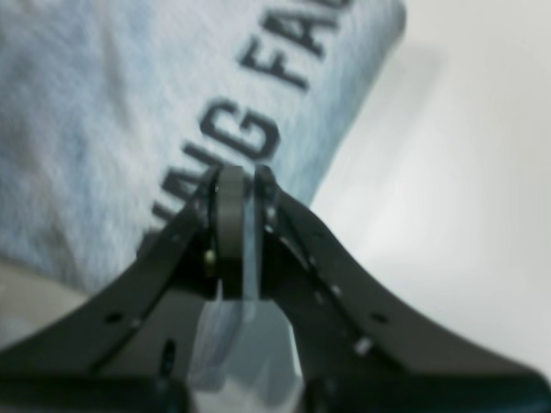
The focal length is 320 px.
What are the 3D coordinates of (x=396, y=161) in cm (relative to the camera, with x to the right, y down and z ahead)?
(6.2, -2.3, 16.5)

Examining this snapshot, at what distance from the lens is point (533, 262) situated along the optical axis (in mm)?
158

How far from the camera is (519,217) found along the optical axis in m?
0.16

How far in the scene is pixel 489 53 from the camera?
0.553 ft

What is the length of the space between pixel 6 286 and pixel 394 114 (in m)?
0.23

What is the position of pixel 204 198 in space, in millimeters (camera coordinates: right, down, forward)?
(-21, -2, 94)

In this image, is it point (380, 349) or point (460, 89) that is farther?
point (460, 89)

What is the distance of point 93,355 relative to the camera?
4.7 centimetres

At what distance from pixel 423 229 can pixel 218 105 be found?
11.7 centimetres

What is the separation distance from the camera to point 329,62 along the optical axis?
0.462ft

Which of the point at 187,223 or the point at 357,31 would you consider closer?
the point at 187,223

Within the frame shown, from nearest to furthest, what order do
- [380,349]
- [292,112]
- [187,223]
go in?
[380,349] → [187,223] → [292,112]

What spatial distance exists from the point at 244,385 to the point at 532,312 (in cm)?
14.5

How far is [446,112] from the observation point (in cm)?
16.6

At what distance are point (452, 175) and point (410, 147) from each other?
0.03 metres

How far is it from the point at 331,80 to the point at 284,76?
21 mm

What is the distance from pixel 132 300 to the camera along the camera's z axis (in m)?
0.06

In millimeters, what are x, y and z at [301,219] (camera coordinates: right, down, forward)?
(7, 4, 87)

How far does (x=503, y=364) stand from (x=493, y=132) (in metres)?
0.15

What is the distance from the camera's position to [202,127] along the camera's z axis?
0.467ft

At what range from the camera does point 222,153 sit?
0.14 meters

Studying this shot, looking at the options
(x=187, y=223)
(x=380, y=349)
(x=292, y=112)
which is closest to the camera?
(x=380, y=349)

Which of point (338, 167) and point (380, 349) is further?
point (338, 167)
